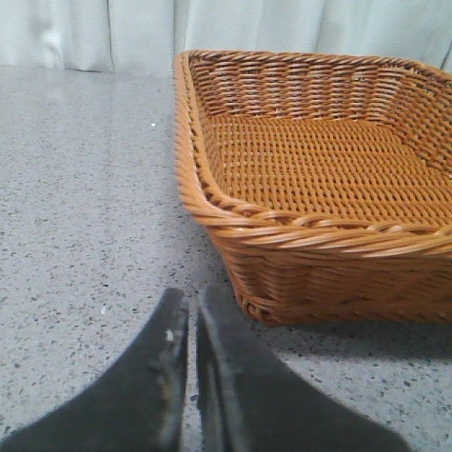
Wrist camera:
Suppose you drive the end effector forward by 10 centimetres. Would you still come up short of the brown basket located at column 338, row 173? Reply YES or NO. YES.
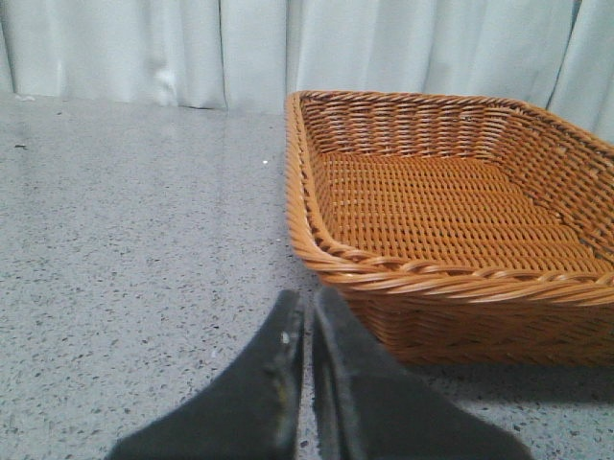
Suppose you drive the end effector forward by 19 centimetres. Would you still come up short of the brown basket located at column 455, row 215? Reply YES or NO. YES.
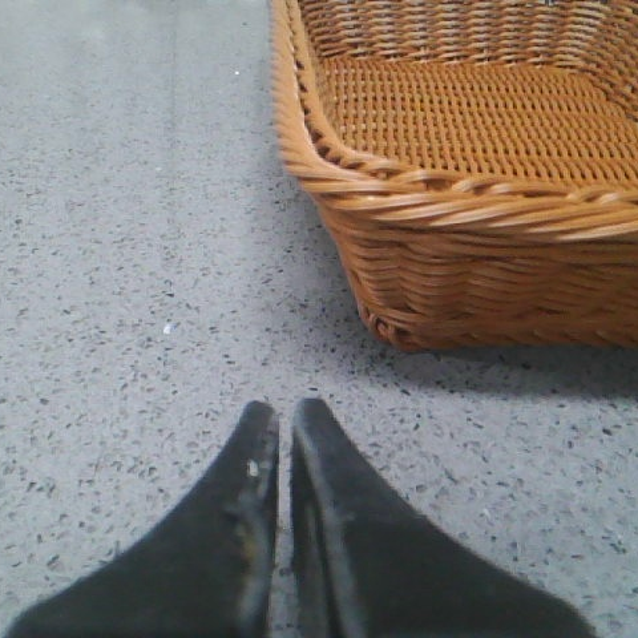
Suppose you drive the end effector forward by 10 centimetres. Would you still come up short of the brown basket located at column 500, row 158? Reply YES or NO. YES.
